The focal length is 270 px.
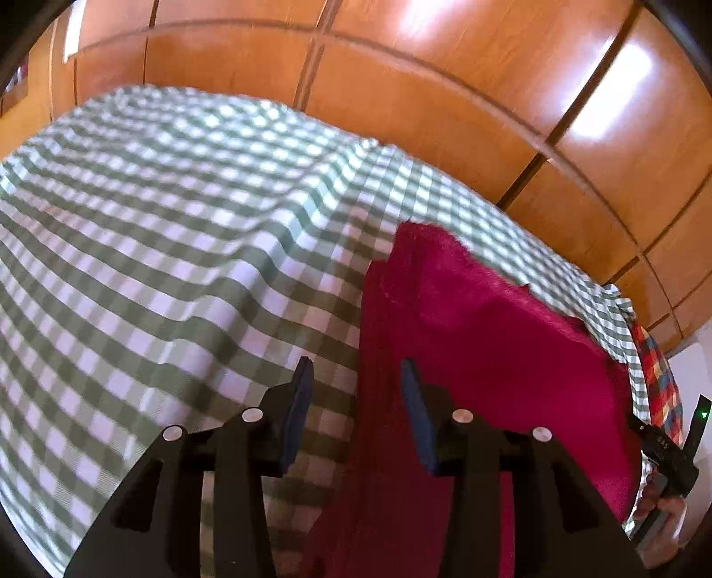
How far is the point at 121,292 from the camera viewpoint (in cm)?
13.0

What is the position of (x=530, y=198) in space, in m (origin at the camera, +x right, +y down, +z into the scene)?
(0.310, -0.174, 0.390)

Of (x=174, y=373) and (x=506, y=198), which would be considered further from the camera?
(x=506, y=198)

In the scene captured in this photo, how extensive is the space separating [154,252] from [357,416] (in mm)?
176

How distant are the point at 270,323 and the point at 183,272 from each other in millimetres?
73

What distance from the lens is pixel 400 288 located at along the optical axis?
0.576ft

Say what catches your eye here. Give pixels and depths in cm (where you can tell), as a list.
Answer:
- crimson cloth [489,347]
- green-checked bedspread [178,249]: 16.4 cm

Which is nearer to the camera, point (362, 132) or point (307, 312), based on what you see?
point (307, 312)

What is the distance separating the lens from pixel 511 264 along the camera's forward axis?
28.4 centimetres

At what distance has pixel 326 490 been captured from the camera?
11.4 cm

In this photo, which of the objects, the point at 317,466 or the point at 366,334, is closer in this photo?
the point at 317,466

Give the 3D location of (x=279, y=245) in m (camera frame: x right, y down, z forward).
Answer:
(-0.051, -0.034, 0.175)

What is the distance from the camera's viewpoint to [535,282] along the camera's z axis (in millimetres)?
292

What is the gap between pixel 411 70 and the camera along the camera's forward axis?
0.287 m

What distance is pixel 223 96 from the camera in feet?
0.988

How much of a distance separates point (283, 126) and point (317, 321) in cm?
27.1

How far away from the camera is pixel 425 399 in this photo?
0.087 metres

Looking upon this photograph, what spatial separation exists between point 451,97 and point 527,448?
0.430m
